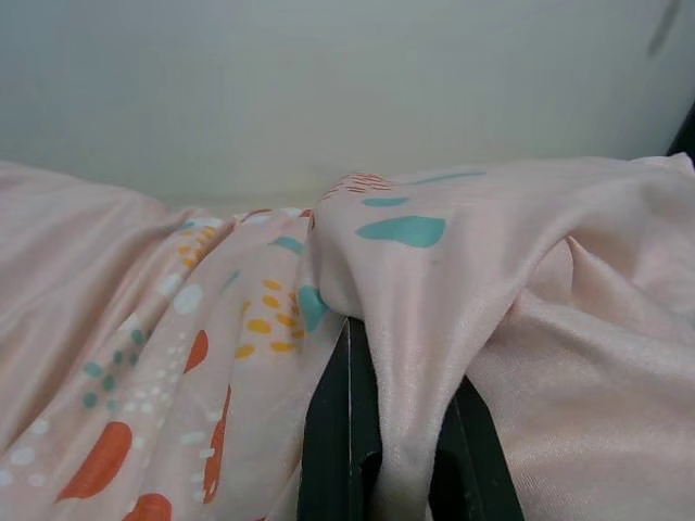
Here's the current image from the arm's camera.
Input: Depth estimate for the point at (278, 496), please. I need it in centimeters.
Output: 9.2 centimeters
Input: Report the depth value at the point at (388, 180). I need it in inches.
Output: 6.2 inches
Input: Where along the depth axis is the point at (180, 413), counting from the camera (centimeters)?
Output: 14.3 centimeters
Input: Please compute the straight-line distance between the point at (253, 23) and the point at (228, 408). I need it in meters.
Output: 0.877 meters
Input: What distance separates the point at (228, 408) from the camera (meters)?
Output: 0.124 meters
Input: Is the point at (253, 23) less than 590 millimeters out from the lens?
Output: Nope
